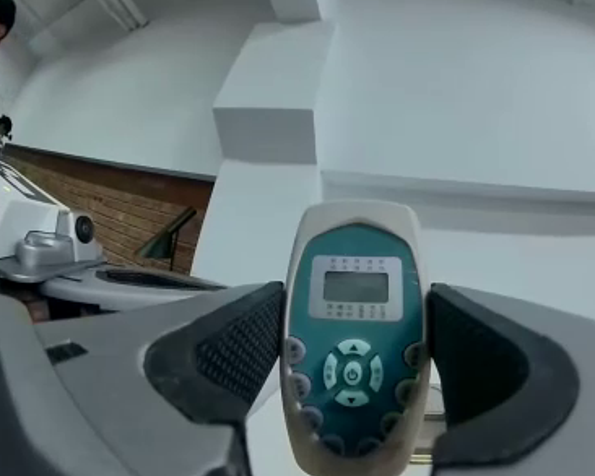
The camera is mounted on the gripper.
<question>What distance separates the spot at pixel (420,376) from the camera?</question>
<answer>~3.2 inches</answer>
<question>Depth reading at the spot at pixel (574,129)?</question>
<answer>~21.6 inches</answer>
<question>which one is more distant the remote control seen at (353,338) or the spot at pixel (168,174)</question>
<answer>The spot at pixel (168,174)</answer>
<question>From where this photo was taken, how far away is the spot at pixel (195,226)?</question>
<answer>~45.9 inches</answer>
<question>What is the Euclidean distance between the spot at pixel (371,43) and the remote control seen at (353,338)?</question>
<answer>~51.7 inches</answer>
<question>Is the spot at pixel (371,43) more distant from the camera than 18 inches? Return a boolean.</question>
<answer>True</answer>
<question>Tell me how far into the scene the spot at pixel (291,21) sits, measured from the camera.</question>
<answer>~33.6 inches</answer>
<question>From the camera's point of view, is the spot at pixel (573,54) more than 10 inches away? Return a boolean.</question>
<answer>True</answer>
